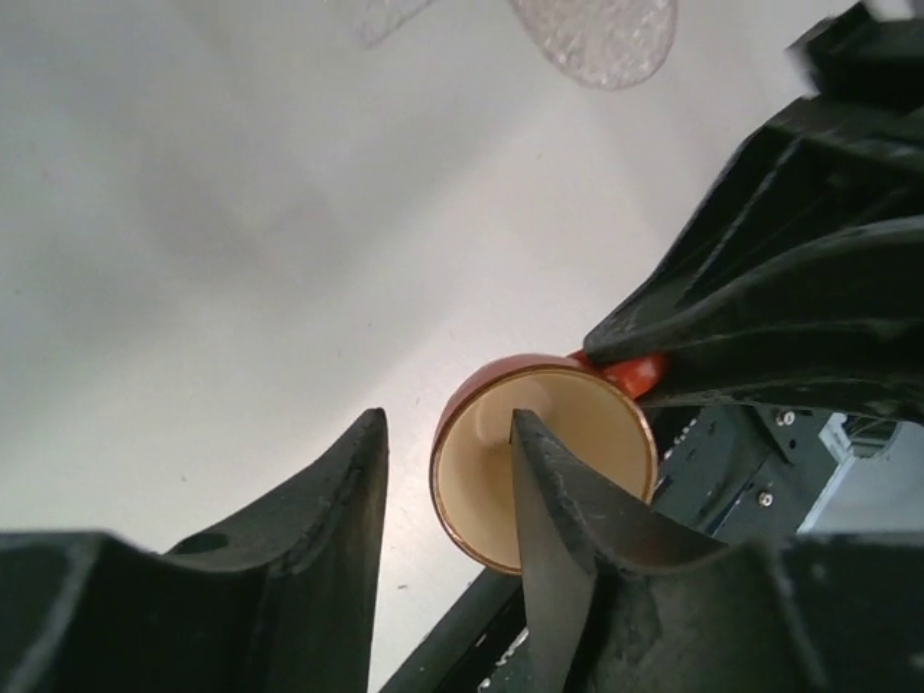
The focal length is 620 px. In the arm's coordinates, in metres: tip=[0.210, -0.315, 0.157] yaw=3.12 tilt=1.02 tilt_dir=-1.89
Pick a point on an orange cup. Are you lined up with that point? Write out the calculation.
Orange cup: pixel (578, 396)
Where the gripper would land if lowered vertically: (314, 410)
Error right in the image ≈ 0.042 m
Error up in the image ≈ 0.006 m
Image right, in the arm's axes = (cos(yaw), sin(yaw)) = (cos(3.12), sin(3.12)) = (-1.000, 0.022)
Image up, in the arm's axes = (-sin(yaw), cos(yaw)) = (-0.022, -1.000)
Move = error right * image right + error up * image up = 0.042 * (-1.000, 0.022) + 0.006 * (-0.022, -1.000) = (-0.042, -0.005) m
New position = tip + move = (0.210, -0.315) + (-0.042, -0.005) = (0.168, -0.320) m
Length of the move = sqrt((-0.042)^2 + (-0.005)^2) = 0.042 m
Lined up (within 0.02 m)? 0.042 >= 0.02, so no
